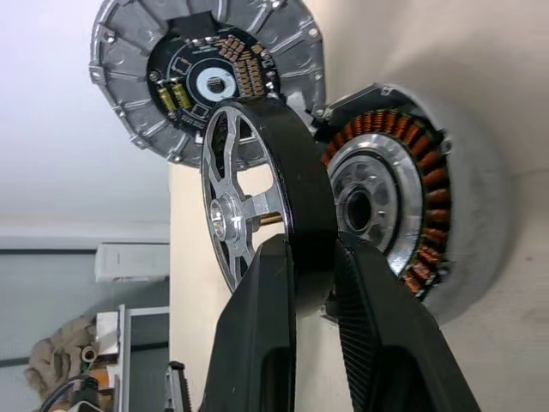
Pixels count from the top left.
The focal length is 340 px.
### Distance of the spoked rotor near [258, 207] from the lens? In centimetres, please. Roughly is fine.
roughly 13 centimetres

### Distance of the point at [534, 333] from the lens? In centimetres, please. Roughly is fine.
roughly 10 centimetres

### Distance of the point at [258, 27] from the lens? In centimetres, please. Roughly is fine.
roughly 13 centimetres

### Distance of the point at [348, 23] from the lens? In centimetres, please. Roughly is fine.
roughly 18 centimetres

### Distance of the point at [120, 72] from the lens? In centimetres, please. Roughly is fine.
roughly 14 centimetres

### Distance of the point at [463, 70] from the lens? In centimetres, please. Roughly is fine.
roughly 12 centimetres

